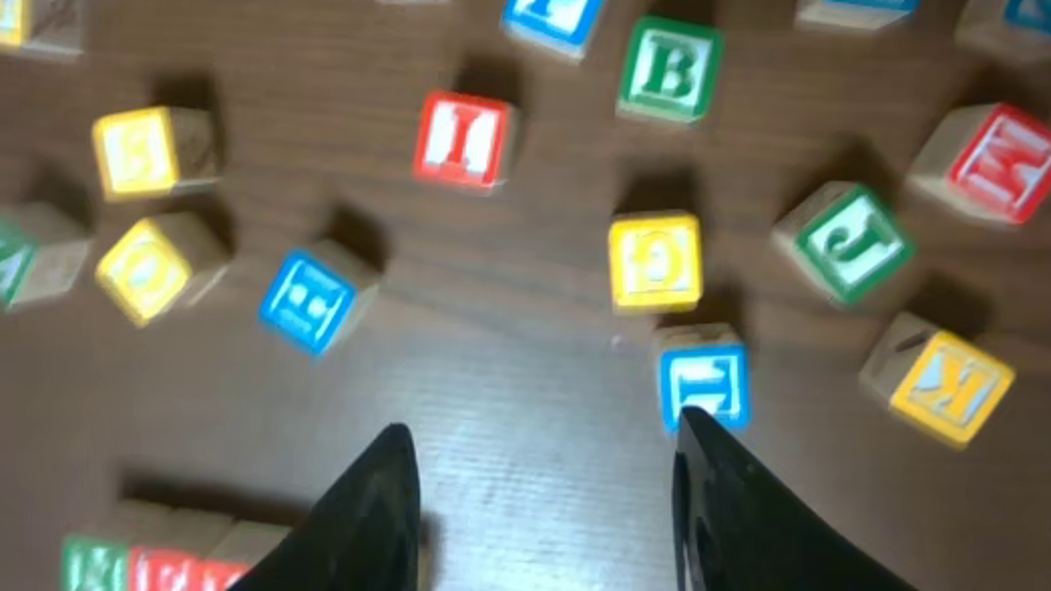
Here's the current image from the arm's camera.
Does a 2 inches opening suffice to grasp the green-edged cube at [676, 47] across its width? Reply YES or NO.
YES
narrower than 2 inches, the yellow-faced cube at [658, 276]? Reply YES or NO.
YES
